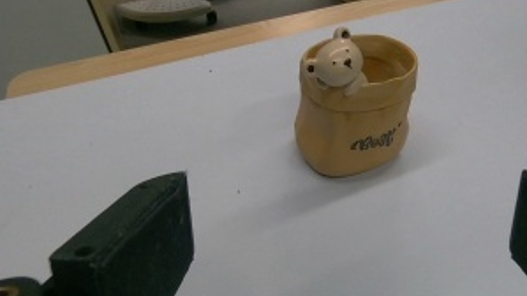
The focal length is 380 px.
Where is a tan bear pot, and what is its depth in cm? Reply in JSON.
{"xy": [351, 127], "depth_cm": 24.8}
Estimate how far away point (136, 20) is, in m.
1.77
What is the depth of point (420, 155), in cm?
29.8
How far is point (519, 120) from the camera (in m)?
0.33
